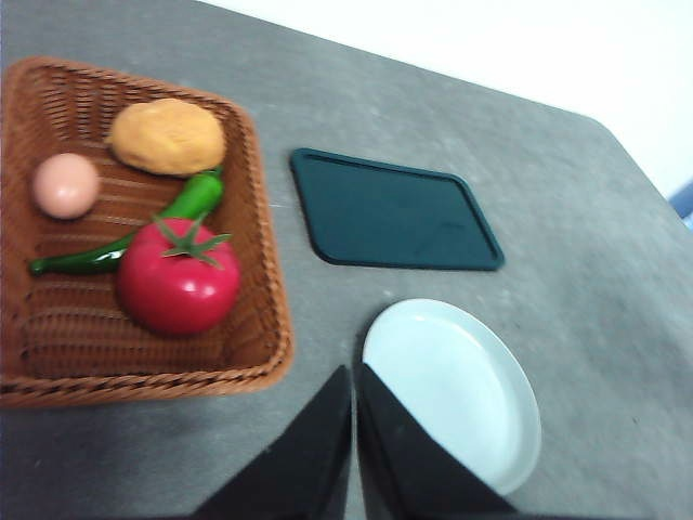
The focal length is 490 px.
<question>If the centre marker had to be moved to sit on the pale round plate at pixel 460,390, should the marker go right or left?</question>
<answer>Right.</answer>
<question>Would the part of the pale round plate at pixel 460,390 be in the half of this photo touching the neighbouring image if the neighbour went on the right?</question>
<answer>Yes.</answer>
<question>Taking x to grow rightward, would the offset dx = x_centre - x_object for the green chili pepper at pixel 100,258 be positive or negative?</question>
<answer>Positive.</answer>
